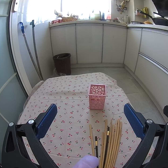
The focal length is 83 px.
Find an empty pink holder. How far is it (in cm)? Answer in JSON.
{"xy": [97, 96], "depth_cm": 33.2}
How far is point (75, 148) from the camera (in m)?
0.222
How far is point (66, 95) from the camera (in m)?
0.459
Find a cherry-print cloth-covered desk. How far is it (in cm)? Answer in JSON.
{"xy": [66, 101], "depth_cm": 42.7}
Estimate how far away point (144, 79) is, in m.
0.830
